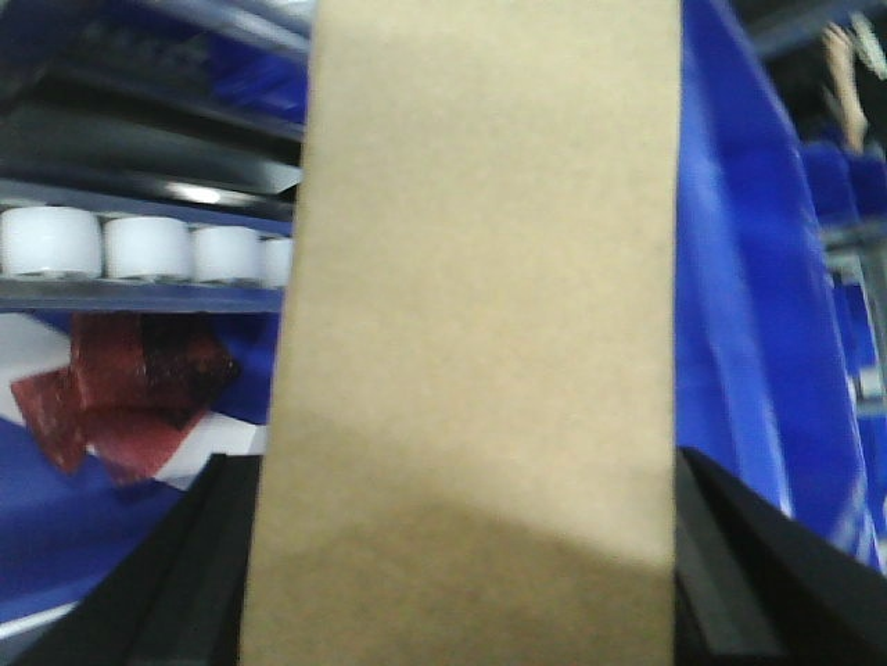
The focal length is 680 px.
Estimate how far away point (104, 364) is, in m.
0.748
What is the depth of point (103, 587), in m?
0.075
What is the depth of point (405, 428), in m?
0.083
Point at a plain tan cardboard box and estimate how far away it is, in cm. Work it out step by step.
Pixel: (466, 507)
Edge pixels: (285, 330), (669, 335)
Apparent size = sqrt((669 - 285)^2 + (335 - 330)^2) = 384 px
Physical size: about 4.7 cm
Depth = focal length * physical size / apparent size = 680 * 4.7 / 384 = 8.3 cm
